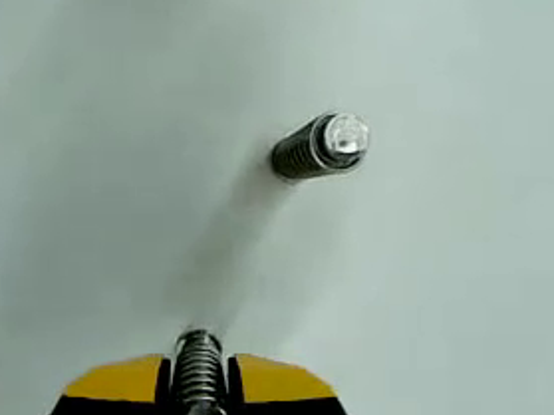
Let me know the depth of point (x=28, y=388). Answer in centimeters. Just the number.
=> 13.7
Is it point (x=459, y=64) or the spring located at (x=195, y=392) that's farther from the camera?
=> point (x=459, y=64)
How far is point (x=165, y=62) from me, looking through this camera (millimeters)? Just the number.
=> 146
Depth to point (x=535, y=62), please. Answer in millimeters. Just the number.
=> 182
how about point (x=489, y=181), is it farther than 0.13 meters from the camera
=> yep
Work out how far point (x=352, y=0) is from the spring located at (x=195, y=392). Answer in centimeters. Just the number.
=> 15.7
